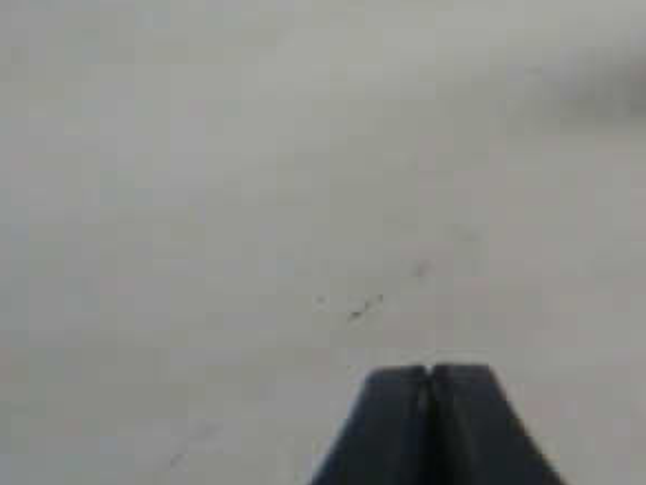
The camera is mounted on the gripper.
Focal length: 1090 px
Q: what depth is the surface at (251,306) at
A: 38.4 cm
Q: Please compare the surface at (193,114) and the surface at (361,351) and say which is nearer to the camera.
A: the surface at (361,351)
Q: Checking: how far is the surface at (494,233) from my camera right now?
A: 38.2 cm
Q: Work out how far the surface at (361,351) is from the surface at (631,326).
A: 8.6 cm
Q: Let me know the depth of the surface at (284,129).
A: 46.6 cm
